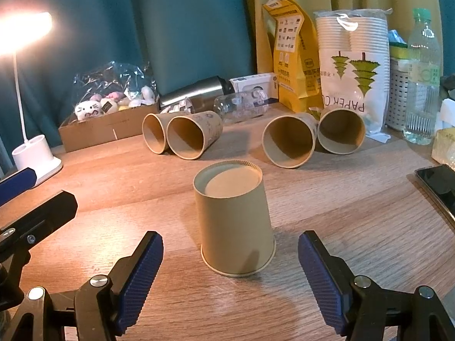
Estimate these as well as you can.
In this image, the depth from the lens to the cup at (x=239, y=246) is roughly 17.4 cm.
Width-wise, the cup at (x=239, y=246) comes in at 5.4 cm.
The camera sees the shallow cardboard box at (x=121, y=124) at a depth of 49.1 cm.
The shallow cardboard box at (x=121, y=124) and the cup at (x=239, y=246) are 43.9 cm apart.
